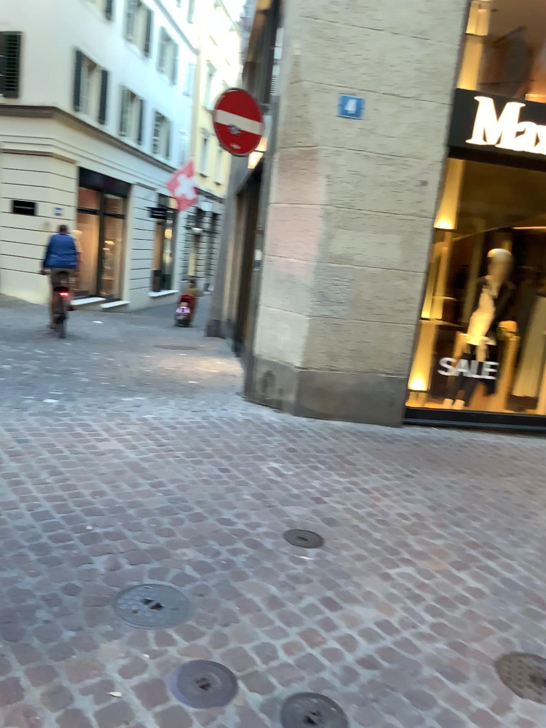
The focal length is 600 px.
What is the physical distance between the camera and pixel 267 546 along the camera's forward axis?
2758mm

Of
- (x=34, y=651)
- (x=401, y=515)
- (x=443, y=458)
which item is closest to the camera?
(x=34, y=651)

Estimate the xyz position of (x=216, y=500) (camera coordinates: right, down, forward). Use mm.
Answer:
(-292, 757, 3166)

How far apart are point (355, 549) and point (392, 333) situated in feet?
7.88

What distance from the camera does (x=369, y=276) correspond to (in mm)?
4875

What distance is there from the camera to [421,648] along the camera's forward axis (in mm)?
2182

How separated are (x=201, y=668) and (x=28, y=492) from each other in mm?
1440

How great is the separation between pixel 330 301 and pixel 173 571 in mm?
3024

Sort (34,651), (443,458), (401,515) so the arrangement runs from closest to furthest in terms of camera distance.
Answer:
1. (34,651)
2. (401,515)
3. (443,458)

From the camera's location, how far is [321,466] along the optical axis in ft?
13.1

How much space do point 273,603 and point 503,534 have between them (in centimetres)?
165

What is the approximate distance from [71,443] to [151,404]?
1.14 meters

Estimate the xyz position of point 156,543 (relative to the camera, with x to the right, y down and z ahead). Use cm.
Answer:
(-50, 81, 261)

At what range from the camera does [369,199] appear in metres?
4.77

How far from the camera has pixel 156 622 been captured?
208 cm

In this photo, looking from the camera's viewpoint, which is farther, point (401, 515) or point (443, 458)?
point (443, 458)

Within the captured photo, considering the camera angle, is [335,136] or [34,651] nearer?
[34,651]

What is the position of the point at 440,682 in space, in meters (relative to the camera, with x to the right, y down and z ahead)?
(0.56, 1.08, 2.00)

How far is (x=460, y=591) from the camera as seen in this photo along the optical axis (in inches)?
104

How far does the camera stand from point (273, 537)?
2.86 metres

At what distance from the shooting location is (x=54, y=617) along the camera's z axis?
202 cm

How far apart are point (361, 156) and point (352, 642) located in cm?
370
